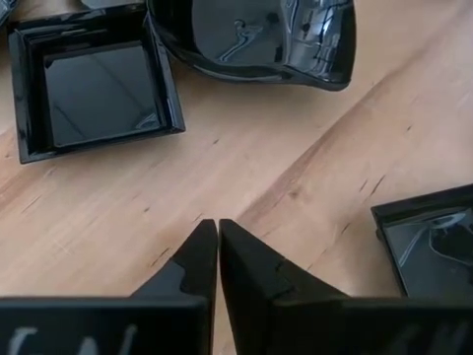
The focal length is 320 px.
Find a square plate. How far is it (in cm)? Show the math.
Pixel: (96, 98)
Edge pixels: (15, 93), (169, 63)
Span in the image = sqrt((169 - 15)^2 + (93 - 63)^2) = 157 px
Actual span ≈ 6.3 cm
Depth = focal length * actual span / span in the image = 320 * 6.3 / 157 = 12.8 cm
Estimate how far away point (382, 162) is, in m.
0.140
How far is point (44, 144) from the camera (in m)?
0.129
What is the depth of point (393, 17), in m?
0.159
